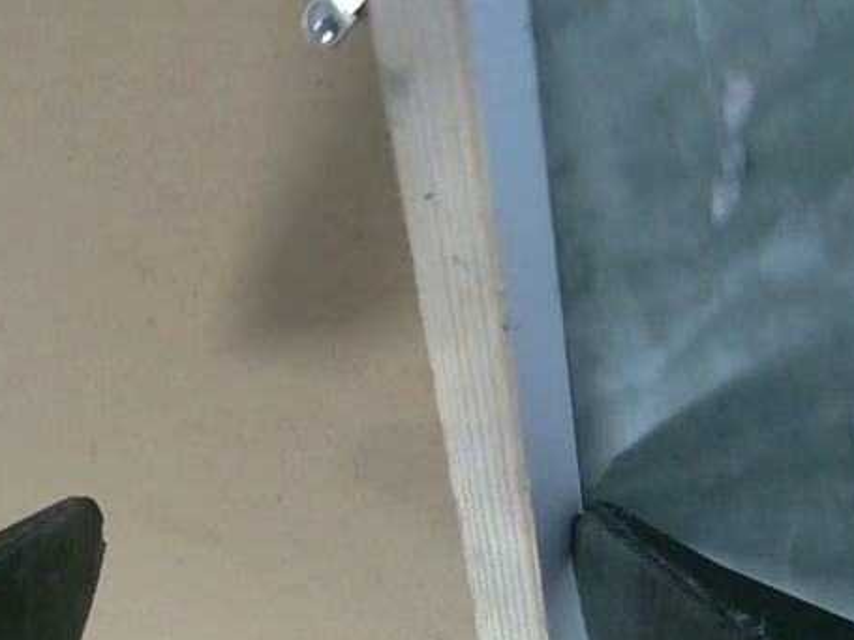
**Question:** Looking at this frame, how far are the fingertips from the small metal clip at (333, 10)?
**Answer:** Around 88 millimetres.

